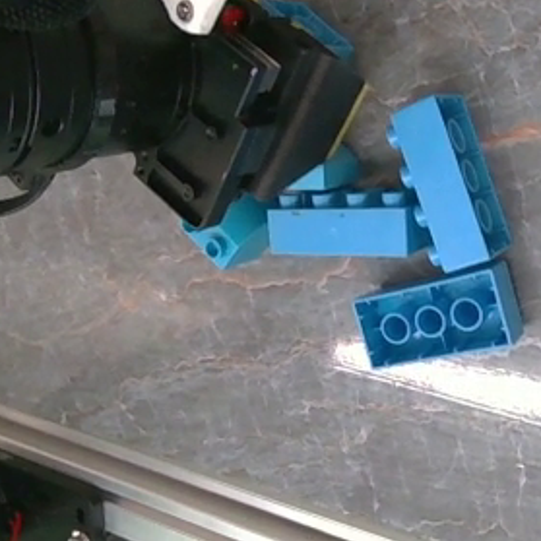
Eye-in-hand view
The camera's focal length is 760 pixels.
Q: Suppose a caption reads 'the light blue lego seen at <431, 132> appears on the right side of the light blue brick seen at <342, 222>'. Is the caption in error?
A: no
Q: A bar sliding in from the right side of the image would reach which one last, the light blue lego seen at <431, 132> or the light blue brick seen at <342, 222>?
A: the light blue brick
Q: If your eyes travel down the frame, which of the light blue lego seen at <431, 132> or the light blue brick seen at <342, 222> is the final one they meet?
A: the light blue brick
